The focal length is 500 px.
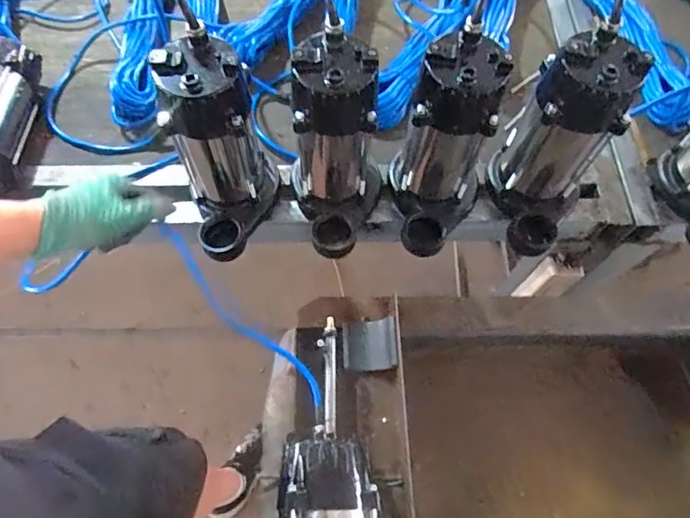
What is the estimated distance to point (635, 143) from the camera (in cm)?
76.2

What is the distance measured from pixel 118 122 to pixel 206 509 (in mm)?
824

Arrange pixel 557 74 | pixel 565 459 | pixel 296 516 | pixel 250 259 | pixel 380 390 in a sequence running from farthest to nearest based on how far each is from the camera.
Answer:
pixel 250 259
pixel 565 459
pixel 380 390
pixel 557 74
pixel 296 516

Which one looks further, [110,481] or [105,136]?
[105,136]

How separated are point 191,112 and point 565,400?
683 millimetres

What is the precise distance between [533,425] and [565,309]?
0.26m

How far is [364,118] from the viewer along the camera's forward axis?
0.52 m

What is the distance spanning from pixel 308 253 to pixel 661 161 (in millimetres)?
821

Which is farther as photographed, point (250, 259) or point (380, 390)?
point (250, 259)

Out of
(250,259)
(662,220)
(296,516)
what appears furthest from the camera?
(250,259)

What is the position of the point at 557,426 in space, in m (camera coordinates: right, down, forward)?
(0.327, 0.257, 0.790)

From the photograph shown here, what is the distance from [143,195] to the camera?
51.6 centimetres

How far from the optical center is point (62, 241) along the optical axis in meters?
0.48

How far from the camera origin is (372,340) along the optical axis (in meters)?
0.60

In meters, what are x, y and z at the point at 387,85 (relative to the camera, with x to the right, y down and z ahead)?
(0.064, -0.261, 0.740)

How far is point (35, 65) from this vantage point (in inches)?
29.13

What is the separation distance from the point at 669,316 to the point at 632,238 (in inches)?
5.41

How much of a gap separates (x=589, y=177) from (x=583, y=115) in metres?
0.23

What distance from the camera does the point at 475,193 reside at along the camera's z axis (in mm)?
675

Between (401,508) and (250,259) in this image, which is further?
(250,259)

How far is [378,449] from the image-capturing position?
0.56m

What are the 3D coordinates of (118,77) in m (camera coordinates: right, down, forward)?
(-0.336, -0.269, 0.719)

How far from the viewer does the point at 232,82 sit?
1.590 feet
